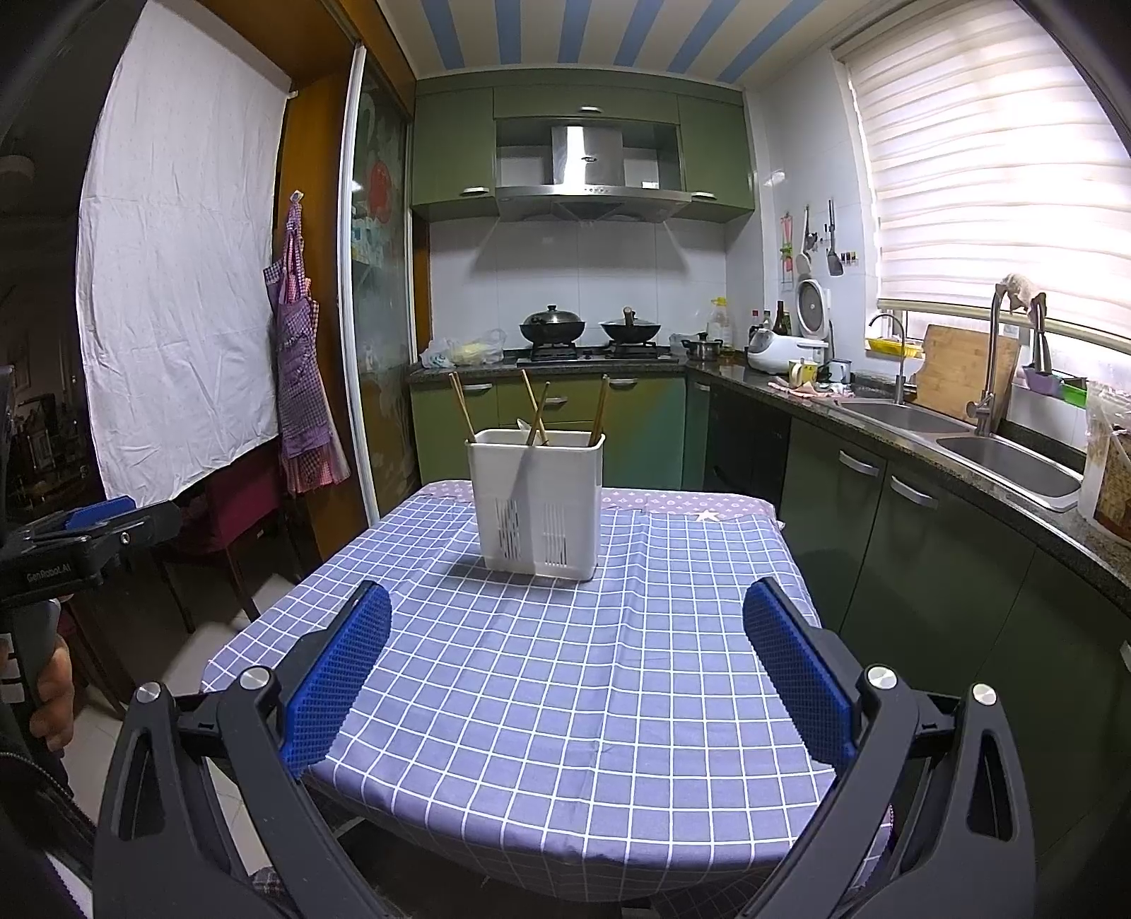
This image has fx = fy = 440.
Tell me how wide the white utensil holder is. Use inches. Approximately 5 inches
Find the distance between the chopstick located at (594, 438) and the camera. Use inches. Approximately 18 inches
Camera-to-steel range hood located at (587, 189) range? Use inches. Approximately 68 inches
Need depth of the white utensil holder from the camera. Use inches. Approximately 18 inches
